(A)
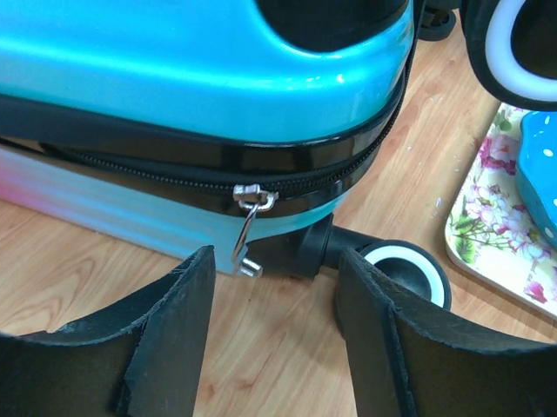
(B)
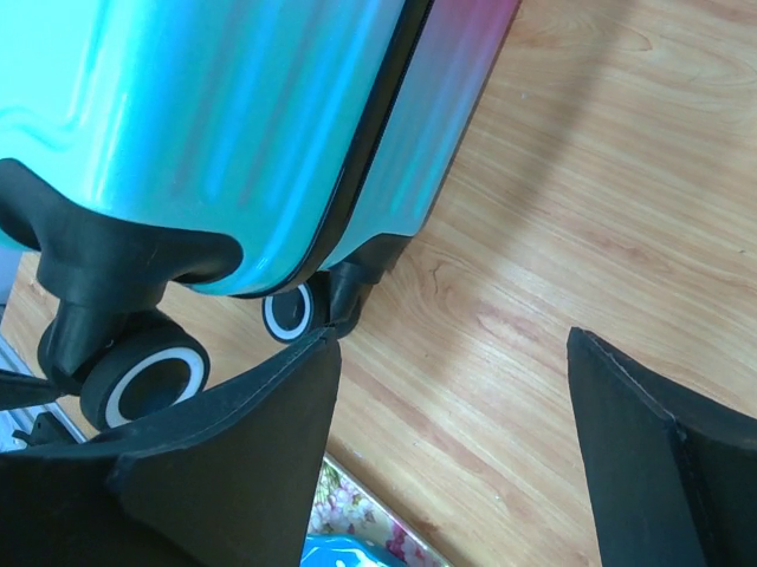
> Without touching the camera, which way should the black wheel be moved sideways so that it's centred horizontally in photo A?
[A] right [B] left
B
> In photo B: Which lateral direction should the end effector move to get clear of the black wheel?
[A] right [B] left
A
